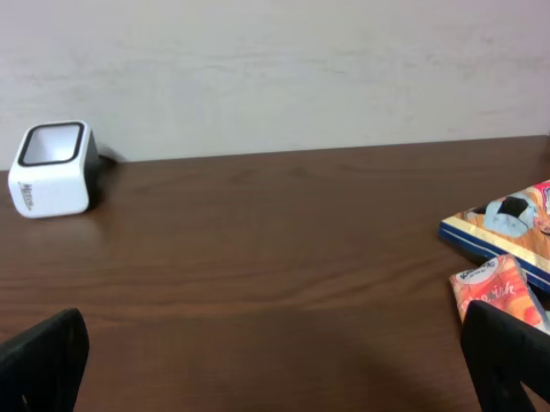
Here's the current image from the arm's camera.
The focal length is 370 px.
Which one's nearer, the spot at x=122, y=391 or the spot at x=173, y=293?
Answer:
That would be the spot at x=122, y=391.
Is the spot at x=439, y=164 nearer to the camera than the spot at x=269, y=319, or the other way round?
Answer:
Pretty sure it's the spot at x=269, y=319.
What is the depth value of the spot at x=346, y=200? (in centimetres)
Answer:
Approximately 47.7 cm.
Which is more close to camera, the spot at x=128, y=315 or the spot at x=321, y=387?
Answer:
The spot at x=321, y=387 is closer.
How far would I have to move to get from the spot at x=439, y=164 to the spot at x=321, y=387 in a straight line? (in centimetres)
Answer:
roughly 41.4 cm
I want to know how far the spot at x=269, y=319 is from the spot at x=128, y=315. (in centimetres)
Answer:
The distance is about 12.4 cm.
